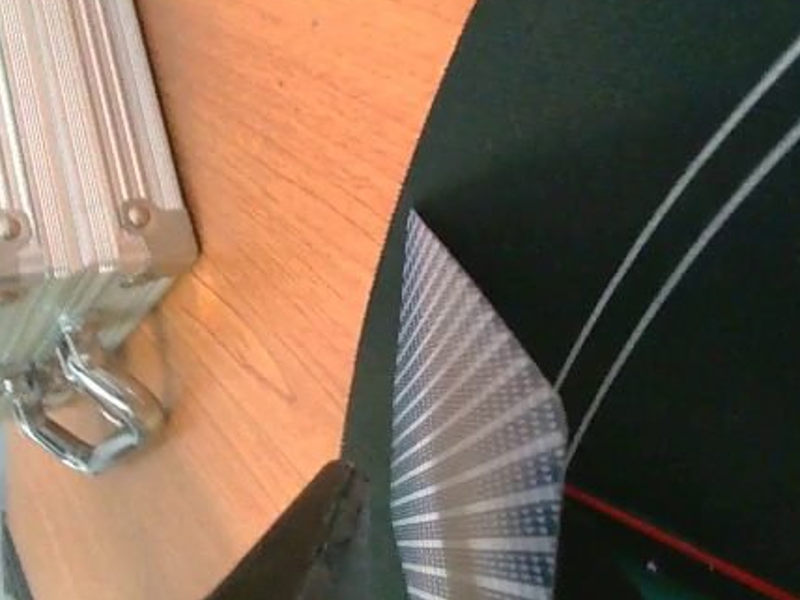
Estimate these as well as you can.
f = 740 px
Sideways direction for the silver case at (2, 75) to reach alignment with the gripper, in image terms: right.
Vertical direction of the silver case at (2, 75) from the patterned card at (479, 451) in the frame: up
The silver case at (2, 75), when compared with the patterned card at (479, 451) in the photo, sits on the left.
